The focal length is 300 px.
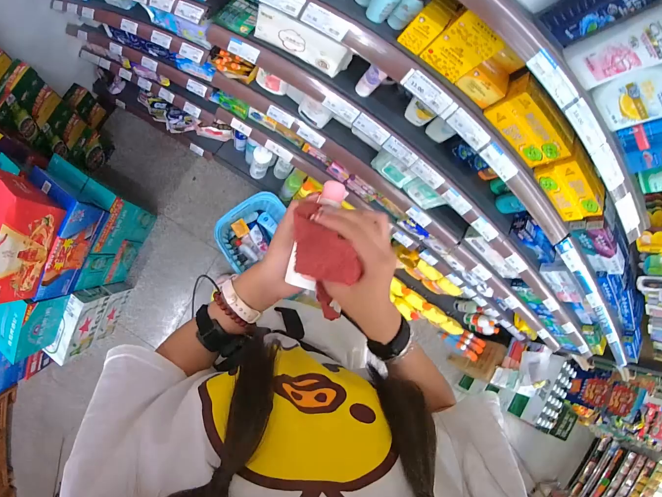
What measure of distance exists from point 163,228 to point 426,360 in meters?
1.362

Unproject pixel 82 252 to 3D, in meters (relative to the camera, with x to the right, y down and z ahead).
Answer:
(-0.772, -0.001, 0.707)

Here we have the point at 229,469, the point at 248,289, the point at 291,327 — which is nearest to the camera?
the point at 229,469

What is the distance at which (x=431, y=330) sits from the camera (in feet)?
5.826

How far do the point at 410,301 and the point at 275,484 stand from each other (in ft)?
4.788

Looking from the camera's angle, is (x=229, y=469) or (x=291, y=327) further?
(x=291, y=327)

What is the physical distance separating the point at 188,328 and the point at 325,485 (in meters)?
0.257

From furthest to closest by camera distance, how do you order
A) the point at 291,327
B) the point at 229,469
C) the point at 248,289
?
the point at 291,327 > the point at 248,289 > the point at 229,469

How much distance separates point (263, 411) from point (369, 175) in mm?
743

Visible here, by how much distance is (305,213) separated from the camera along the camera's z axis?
0.302 meters

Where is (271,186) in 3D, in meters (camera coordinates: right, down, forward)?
(-0.278, -0.293, 1.378)

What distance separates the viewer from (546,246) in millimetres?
697

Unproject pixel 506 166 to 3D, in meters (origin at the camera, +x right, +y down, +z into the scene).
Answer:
(0.320, -0.152, 0.472)

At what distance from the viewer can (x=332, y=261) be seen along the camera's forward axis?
0.274 m

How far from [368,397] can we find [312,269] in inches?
5.46

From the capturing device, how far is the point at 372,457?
0.198 metres

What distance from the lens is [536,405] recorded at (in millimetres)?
1164

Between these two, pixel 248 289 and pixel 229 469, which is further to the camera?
pixel 248 289

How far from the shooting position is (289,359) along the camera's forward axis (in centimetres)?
33.7

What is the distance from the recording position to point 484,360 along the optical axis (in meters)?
1.495

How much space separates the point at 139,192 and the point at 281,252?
4.366 ft

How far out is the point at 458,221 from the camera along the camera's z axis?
889 mm
